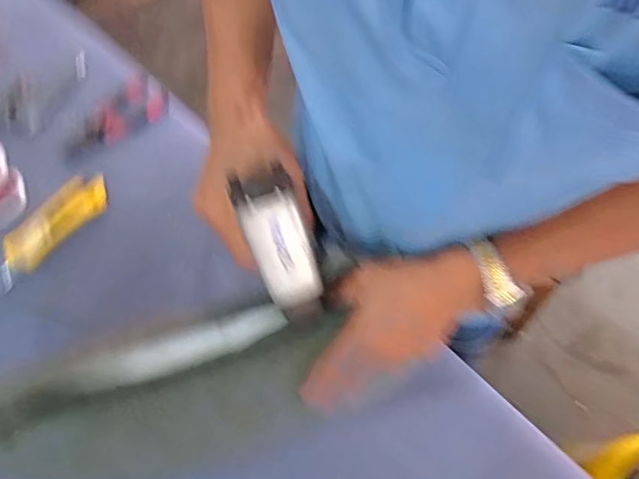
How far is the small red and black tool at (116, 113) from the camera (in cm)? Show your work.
Opposite edges: (68, 162), (160, 85)
Real span parallel to the image plane: about 16.6 cm
Span in pixels = sqrt((160 - 68)^2 + (162 - 85)^2) = 120 px
Focal length: about 460 px
Depth = focal length * real span / span in pixels = 460 * 16.6 / 120 = 63.6 cm
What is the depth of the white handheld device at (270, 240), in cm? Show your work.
Opposite edges: (255, 171), (307, 315)
Real span parallel to the image plane: about 11.0 cm
Span in pixels = sqrt((307 - 255)^2 + (315 - 171)^2) = 153 px
Depth = focal length * real span / span in pixels = 460 * 11.0 / 153 = 33.1 cm
